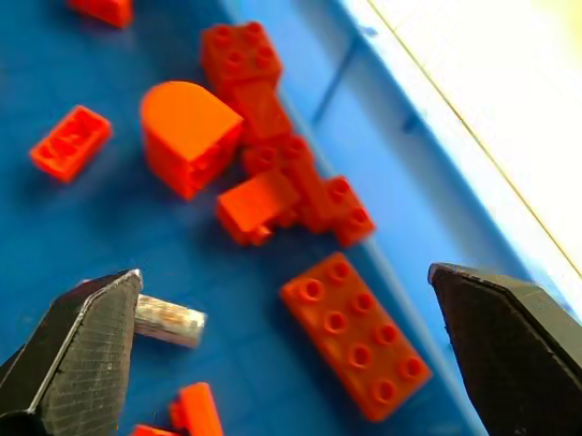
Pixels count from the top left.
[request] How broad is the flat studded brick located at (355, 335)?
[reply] It measures about 3.0 cm.
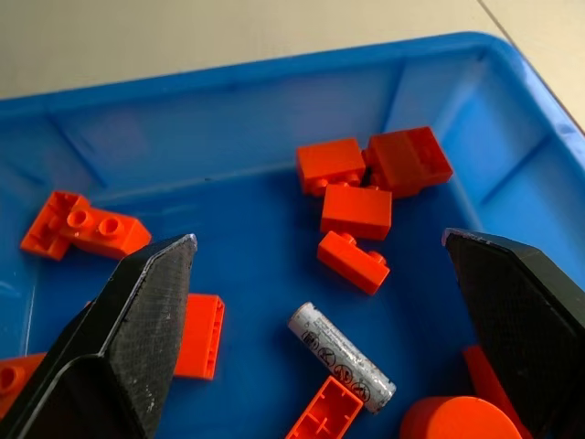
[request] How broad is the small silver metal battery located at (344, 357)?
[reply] It measures about 1.4 cm.
